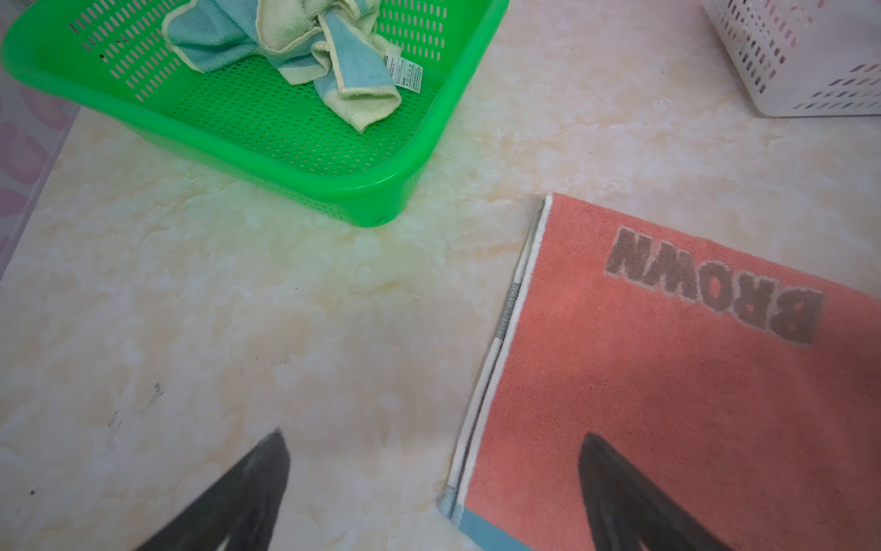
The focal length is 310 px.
Looking at this image, which object is farther from the gripper's fingertips: the green basket near (258, 127) or the orange towel near (671, 345)?
Answer: The green basket
Which sideways direction should the gripper take to line up with the white care label?
Answer: Left
in the picture, is the white care label down or up relative to the orange towel near (671, 345)?
Answer: Up
